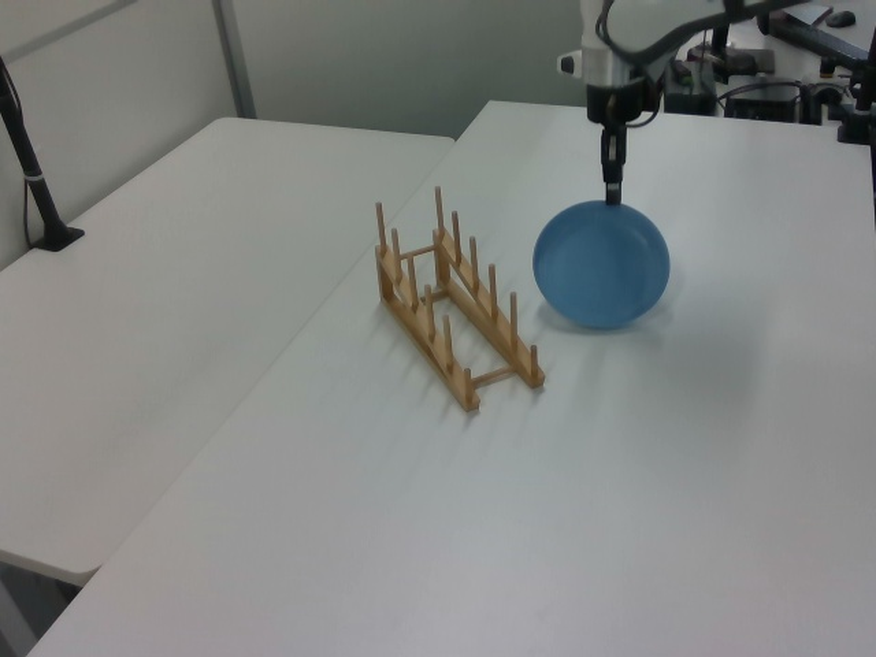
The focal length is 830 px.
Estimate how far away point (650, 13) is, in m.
0.95
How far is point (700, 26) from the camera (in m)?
0.93
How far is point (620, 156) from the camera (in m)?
1.15
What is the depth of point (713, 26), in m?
0.93
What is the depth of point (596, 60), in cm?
110.6
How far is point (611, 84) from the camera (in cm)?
111.3
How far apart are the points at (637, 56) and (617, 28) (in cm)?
4.1
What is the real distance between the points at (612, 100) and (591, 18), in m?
0.11
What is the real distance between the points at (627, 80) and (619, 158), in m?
0.10
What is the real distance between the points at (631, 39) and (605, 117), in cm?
18.1
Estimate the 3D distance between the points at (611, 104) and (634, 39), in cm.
16.9
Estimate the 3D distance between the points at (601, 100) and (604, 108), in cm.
1.2
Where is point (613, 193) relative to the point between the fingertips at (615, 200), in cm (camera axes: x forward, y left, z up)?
-2.1, 0.7, 0.7
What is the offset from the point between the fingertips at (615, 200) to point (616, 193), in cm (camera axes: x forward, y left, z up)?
-2.2, 0.3, 0.7
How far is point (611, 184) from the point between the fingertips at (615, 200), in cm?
3.7
